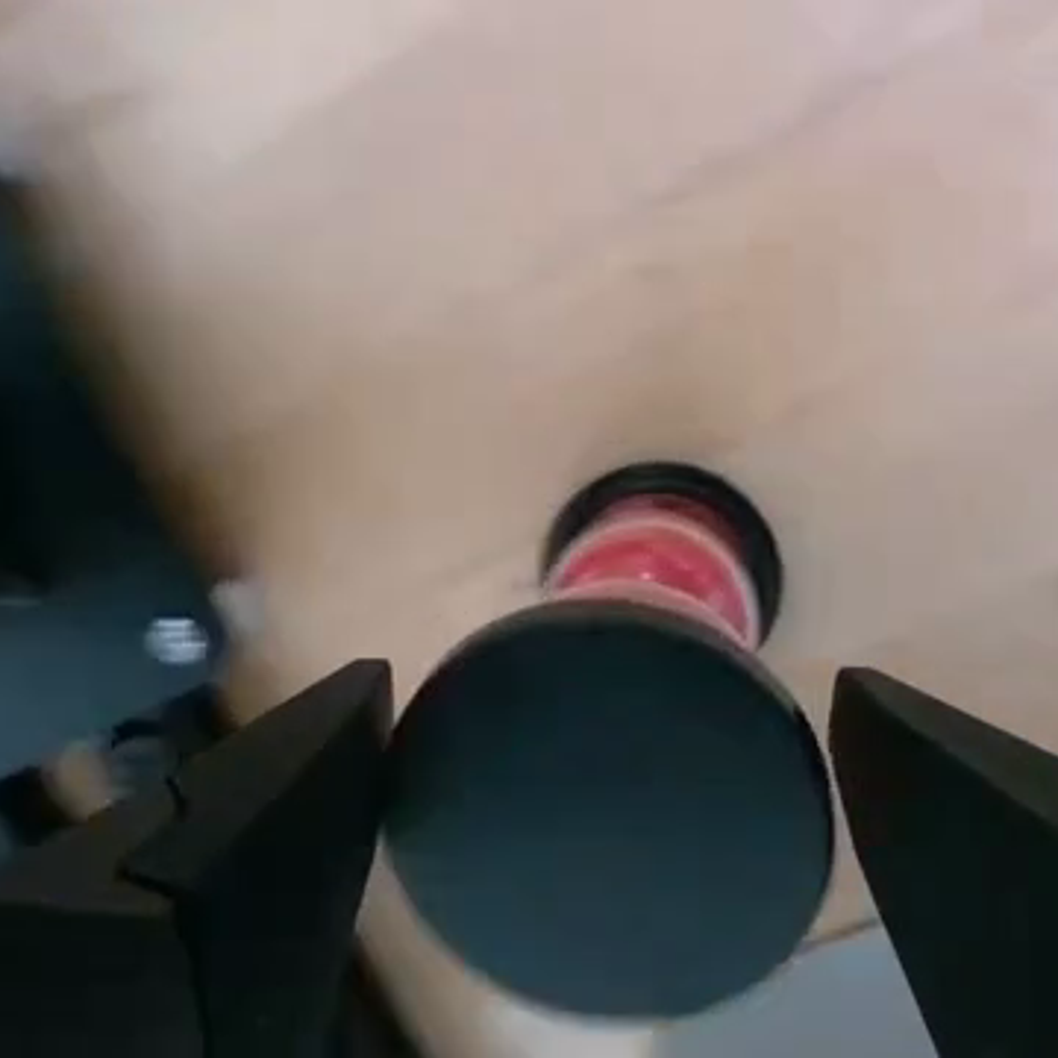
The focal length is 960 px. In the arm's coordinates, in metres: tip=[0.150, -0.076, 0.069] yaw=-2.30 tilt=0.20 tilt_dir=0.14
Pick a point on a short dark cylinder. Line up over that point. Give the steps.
Short dark cylinder: pixel (606, 794)
Where the gripper would land: (607, 705)
Error right in the picture ≈ 0.001 m
Error up in the picture ≈ -0.004 m
Picture right, in the arm's axes = (cos(yaw), sin(yaw)) = (cos(-2.30), sin(-2.30)) = (-0.666, -0.746)
Picture up, in the arm's axes = (-sin(yaw), cos(yaw)) = (0.746, -0.666)
Move = error right * picture right + error up * picture up = 0.001 * (-0.666, -0.746) + (-0.004) * (0.746, -0.666) = (-0.004, 0.002) m
Goal = tip + move = (0.150, -0.076) + (-0.004, 0.002) = (0.146, -0.074) m
Distance to move = sqrt((-0.004)^2 + 0.002^2) = 0.004 m
Lined up before the move (within 0.02 m)? 0.004 < 0.02, so yes
